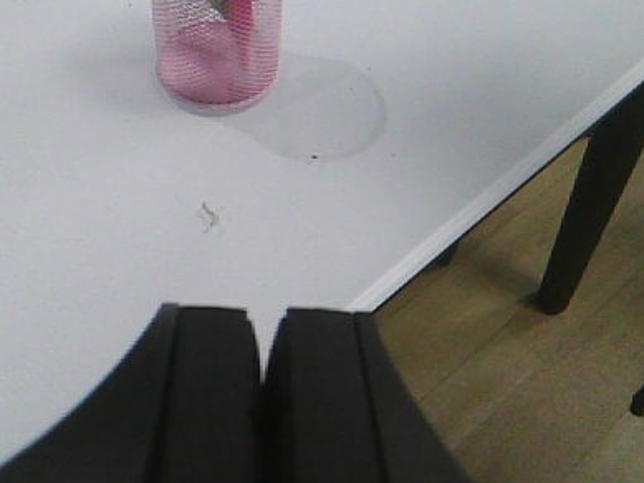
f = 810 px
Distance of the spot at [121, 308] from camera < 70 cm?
yes
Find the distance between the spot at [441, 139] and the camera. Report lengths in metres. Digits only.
0.501
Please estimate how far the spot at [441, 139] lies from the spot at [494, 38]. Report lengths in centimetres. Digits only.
10.6
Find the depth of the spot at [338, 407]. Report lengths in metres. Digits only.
0.092
